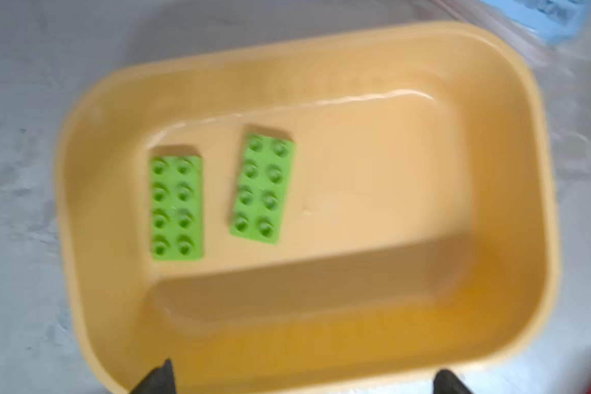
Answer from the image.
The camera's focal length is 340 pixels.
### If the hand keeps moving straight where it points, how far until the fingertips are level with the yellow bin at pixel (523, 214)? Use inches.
4.0 in.

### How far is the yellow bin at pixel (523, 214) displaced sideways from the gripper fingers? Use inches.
Right 4.7 in.

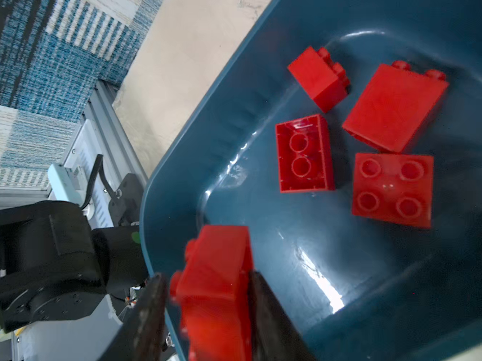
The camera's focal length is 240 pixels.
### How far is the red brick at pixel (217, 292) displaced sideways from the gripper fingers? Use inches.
Right 0.1 in.

